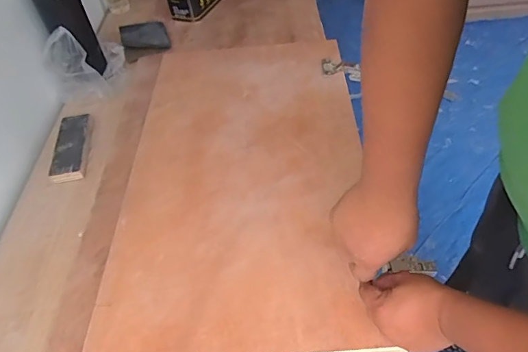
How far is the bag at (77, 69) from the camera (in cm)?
94.7
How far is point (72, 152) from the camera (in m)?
0.836
